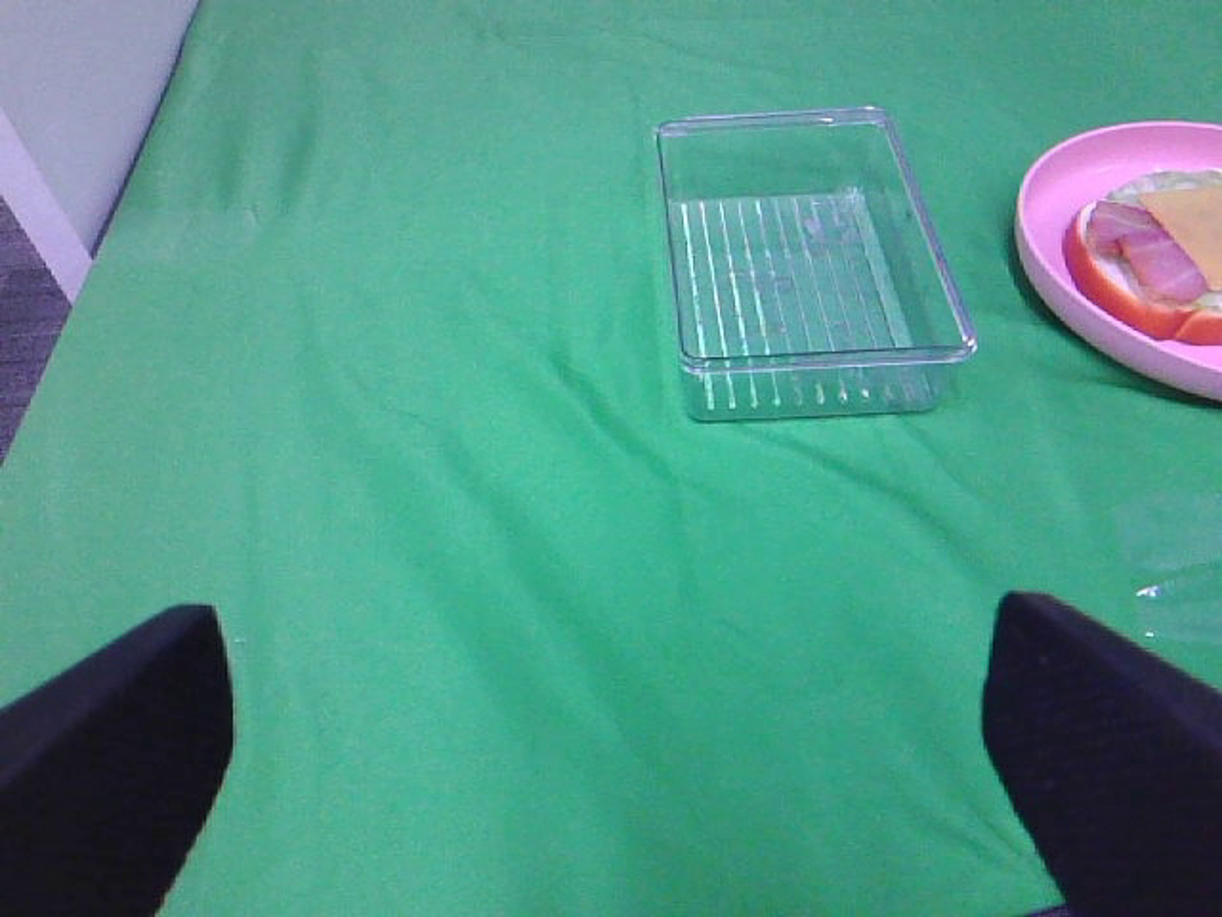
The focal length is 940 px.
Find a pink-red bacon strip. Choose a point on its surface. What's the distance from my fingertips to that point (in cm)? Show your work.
Where the fingertips would meet: pixel (606, 664), depth ≈ 12.1 cm
Pink-red bacon strip: pixel (1127, 230), depth ≈ 49.5 cm
Forward = object depth - fingertip depth = 49.5 - 12.1 = 37.4 cm
Right of the fingertips ≈ 27.1 cm
Down from the fingertips ≈ -12.9 cm
Distance = √(forward² + right² + down²) = √(37.4² + 27.1² + (-12.9)²) = 48.0 cm
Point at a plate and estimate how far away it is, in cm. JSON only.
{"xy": [1089, 163], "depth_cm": 55.0}
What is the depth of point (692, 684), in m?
0.371
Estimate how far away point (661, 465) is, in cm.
44.1
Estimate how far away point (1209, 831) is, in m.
0.081
